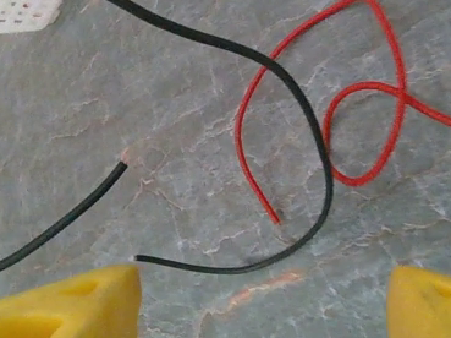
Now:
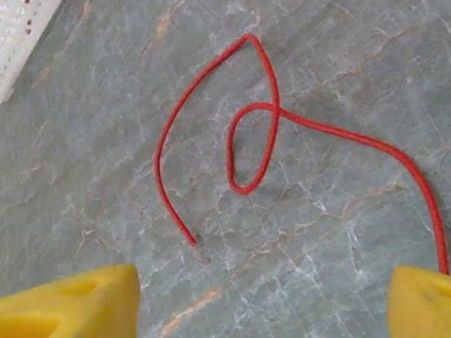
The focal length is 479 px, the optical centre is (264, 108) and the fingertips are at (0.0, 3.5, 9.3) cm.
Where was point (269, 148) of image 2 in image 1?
[389, 144]
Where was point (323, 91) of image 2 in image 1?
out of view
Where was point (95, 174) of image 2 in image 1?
[156, 121]
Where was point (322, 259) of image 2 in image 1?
[434, 267]
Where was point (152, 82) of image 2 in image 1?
[228, 30]
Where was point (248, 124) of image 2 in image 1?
[351, 100]
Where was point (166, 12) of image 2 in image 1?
out of view
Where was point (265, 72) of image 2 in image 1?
[383, 43]
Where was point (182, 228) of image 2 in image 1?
[262, 200]
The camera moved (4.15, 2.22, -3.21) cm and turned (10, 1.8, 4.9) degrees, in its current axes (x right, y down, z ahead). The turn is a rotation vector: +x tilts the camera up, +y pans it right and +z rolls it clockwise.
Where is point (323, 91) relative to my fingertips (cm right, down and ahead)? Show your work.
In image 1: out of view, so can't triangulate
Depth ≈ 21.9 cm
Right of the camera = (x - centre x) * depth / focal length = (323 - 264) * 21.9 / 479 = 2.7 cm
Down from the camera = (y - centre y) * depth / focal length = (91 - 108) * 21.9 / 479 = -0.8 cm
From the fingertips = (right, down, depth) - fingertips = (2.7, -0.8, 21.9) - (0.0, 3.5, 9.3) = (2.7, -4.3, 12.6) cm
Is that point where the fingertips would close? no
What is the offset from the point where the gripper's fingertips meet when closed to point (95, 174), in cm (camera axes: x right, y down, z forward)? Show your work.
In image 1: (156, 121)
Lens distortion: small
Corrected for the turn = (156, 121) rotated by (-10, -1.8, -4.9) degrees = (143, 216)
Shift in x = 143 - 95 = 48 px
Pixels from centre = 143 - 264 = -121 px
Depth = (focal length * move right - pixels from centre * move ahead) / shift = (479 * 4.15 - (-121) * (-3.21)) / 48 = (1987.85 - 388.41) / 48 = 1599.44 / 48 = 33.3 cm
Right of the camera = (x - centre x) * depth / focal length = (95 - 264) * 33.3 / 479 = -11.7 cm
Down from the camera = (y - centre y) * depth / focal length = (174 - 108) * 33.3 / 479 = 4.6 cm
From the fingertips = (right, down, depth) - fingertips = (-11.7, 4.6, 33.3) - (0.0, 3.5, 9.3) = (-11.7, 1.1, 24.0) cm
Is that point where the fingertips would close? no
